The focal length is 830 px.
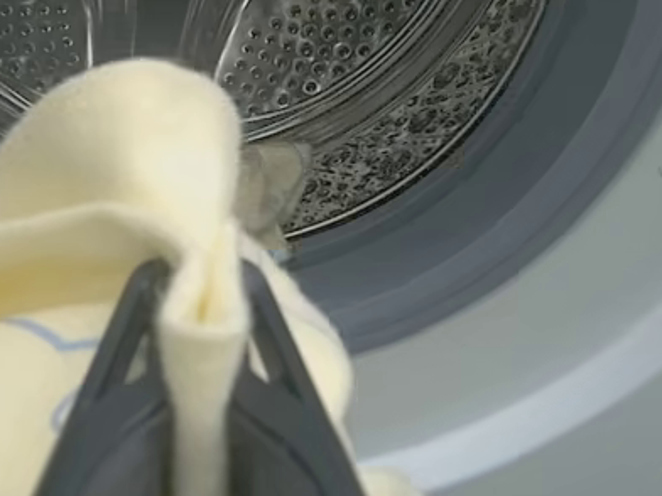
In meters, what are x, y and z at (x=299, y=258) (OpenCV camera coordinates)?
(-0.016, 0.005, 0.402)

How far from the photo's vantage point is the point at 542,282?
1.222ft

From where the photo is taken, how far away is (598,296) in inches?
14.95

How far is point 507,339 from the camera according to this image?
1.276 ft

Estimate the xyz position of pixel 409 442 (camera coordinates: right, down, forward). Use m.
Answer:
(0.035, 0.092, 0.416)

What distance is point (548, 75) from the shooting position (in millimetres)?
346

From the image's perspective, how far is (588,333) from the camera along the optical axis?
1.279 ft

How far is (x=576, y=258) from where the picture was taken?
0.366 m

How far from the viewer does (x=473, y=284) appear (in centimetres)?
36.2

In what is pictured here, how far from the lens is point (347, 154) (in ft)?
1.323

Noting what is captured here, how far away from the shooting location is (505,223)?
348 millimetres

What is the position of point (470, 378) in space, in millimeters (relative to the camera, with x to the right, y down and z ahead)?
(61, 59, 399)
